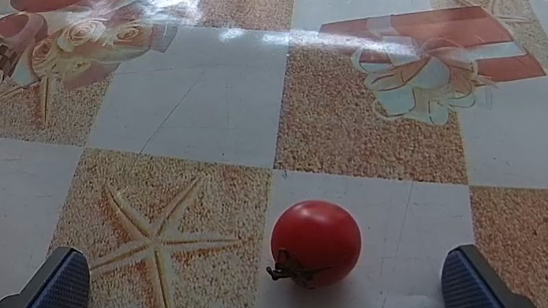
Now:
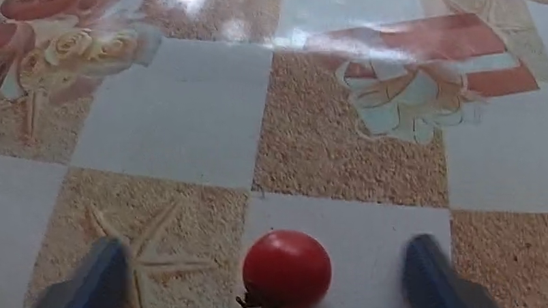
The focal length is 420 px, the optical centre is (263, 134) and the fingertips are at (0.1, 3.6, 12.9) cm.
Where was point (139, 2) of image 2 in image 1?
out of view
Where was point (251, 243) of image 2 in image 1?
[277, 215]
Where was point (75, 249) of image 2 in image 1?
[92, 230]
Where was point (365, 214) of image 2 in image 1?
[388, 191]
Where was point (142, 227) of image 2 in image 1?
[162, 206]
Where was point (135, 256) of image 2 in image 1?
[156, 235]
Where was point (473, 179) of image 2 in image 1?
[489, 158]
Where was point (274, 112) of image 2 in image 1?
[292, 95]
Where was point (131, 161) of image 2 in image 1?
[149, 143]
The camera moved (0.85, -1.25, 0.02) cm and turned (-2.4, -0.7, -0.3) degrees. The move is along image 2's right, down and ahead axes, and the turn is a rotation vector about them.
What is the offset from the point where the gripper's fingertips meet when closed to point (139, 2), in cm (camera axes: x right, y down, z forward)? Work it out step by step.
Match in image 1: out of view, so can't triangulate
Depth by eye ≈ 18.6 cm
Right of the camera ≈ -5.9 cm
Down from the camera ≈ -6.2 cm
From the fingertips = (right, down, depth) − fingertips = (-5.9, -6.2, 18.6) − (0.1, 3.6, 12.9) = (-6.0, -9.8, 5.7) cm
Would the fingertips close on that exact spot? no
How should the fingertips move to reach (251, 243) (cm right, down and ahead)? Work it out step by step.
Match in image 1: (277, 215)
Lens distortion: small
With the camera's turn undone = (277, 215) rotated by (2.4, 0.7, 0.3) degrees = (282, 197)
Disparity in y = 197 − 243 = -46 px
Pixels from centre = 197 − 134 = 63 px
Depth = (focal length × move down − pixels from centre × move ahead) / disparity = (420 × (-1.25) − 63 × 0.02) / (-46) = (-525 − 1.26) / (-46) = -526.26 / (-46) = 11.4 cm
Right of the camera = (x − centre x) × depth / focal length = (251 − 263) × 11.4 / 420 = -0.3 cm
Down from the camera = (y − centre y) × depth / focal length = (243 − 134) × 11.4 / 420 = 3.0 cm
From the fingertips = (right, down, depth) − fingertips = (-0.3, 3.0, 11.4) − (0.1, 3.6, 12.9) = (-0.4, -0.6, -1.5) cm
Would the fingertips close on that exact spot? yes
